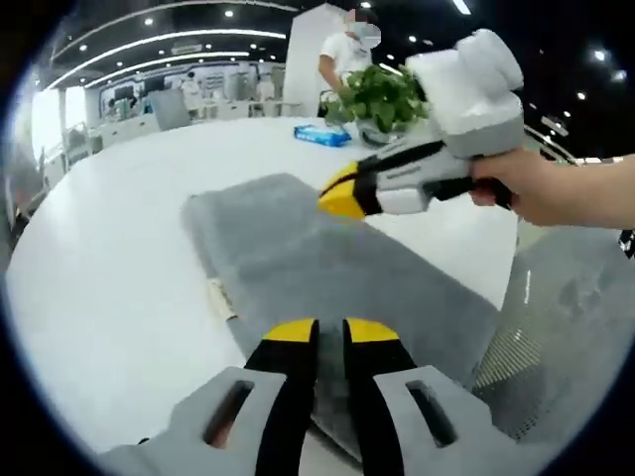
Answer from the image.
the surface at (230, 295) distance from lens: 15.3 cm
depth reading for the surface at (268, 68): 420.1 cm
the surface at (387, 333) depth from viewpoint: 8.6 cm
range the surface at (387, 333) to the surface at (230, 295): 12.5 cm
